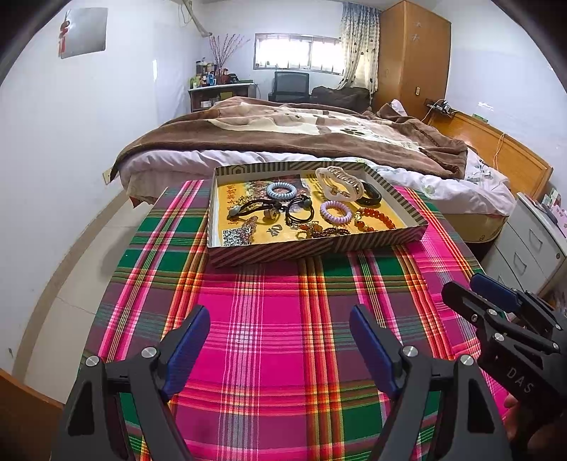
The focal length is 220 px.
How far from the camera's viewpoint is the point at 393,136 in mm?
1179

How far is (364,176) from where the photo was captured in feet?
1.473

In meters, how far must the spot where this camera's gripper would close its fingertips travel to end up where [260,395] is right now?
0.095

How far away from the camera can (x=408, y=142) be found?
112.8 cm

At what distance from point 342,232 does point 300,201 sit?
9.6 cm

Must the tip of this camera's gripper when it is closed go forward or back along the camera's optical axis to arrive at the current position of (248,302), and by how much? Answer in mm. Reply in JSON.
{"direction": "forward", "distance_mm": 95}

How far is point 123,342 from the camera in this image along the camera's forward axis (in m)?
0.171

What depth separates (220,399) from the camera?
14.8 cm

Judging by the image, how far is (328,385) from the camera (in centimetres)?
16.2

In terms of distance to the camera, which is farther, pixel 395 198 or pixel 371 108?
pixel 371 108

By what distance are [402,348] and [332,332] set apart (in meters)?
0.137

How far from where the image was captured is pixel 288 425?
135 millimetres

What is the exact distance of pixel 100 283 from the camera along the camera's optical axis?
0.788 meters

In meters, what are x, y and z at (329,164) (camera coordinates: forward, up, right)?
(0.435, 0.180, 0.104)

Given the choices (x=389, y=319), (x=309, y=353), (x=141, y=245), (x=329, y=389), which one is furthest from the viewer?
(x=141, y=245)

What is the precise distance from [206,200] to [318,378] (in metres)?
0.329

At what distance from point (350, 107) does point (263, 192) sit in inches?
90.43

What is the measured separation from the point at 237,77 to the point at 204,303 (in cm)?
284.7

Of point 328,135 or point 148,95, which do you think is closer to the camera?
point 328,135

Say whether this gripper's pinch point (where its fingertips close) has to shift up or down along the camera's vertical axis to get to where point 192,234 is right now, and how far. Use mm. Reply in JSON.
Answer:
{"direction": "up", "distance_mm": 55}

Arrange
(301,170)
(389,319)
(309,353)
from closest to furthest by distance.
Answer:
(309,353)
(389,319)
(301,170)

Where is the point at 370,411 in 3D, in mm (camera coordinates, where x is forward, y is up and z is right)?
(140, -144, 79)

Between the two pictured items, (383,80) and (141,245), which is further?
(383,80)

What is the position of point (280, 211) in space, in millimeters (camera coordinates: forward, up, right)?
(339, 58, -1)

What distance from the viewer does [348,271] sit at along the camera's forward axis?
0.262 meters

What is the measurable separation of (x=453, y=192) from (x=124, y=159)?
1.288 meters

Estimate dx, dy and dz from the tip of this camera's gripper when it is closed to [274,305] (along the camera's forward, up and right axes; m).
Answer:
(0.093, -0.026, -0.007)
